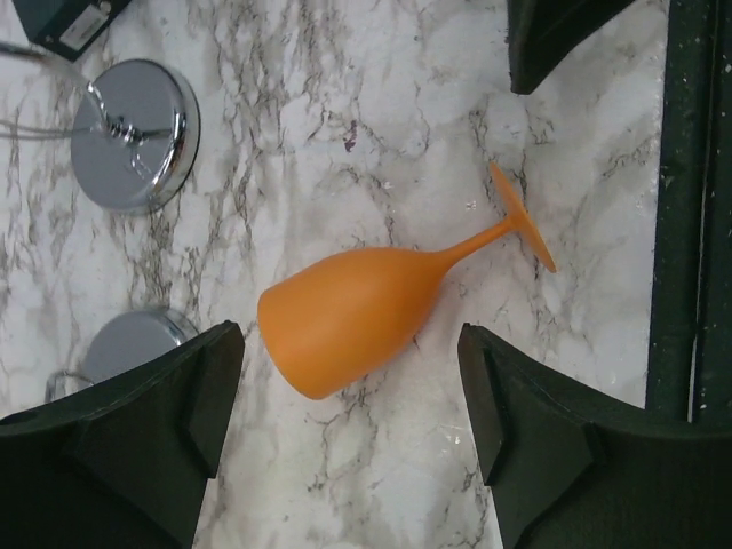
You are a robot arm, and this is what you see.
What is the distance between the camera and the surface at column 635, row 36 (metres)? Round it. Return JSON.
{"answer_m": 0.28}
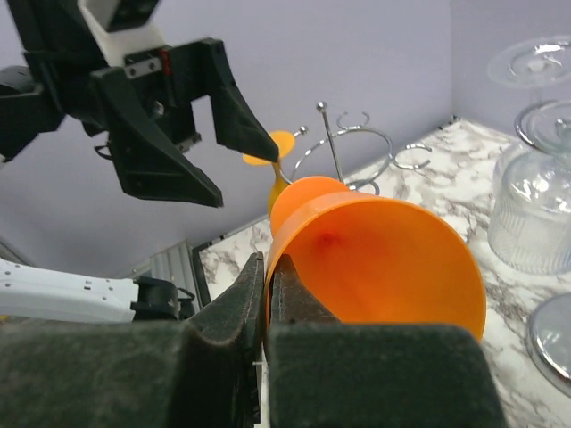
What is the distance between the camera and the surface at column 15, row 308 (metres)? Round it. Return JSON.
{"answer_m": 0.43}
